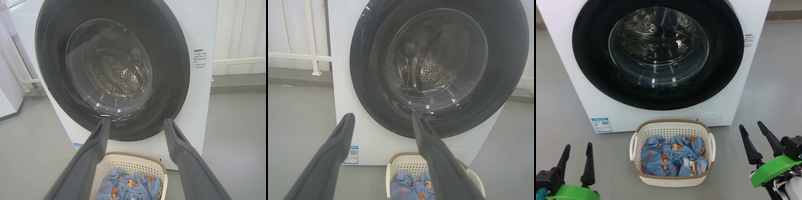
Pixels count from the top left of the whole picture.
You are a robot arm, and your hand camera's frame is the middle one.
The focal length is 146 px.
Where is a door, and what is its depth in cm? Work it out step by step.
Pixel: (506, 60)
Edge pixels: (350, 62), (525, 62)
Span in pixels = 525 - 350 = 175 px
Real span ≈ 47.4 cm
Distance = focal length · real span / span in pixels = 146 · 47.4 / 175 = 39.5 cm
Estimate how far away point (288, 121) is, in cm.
86.1
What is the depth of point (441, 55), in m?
0.450
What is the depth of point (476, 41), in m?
0.399
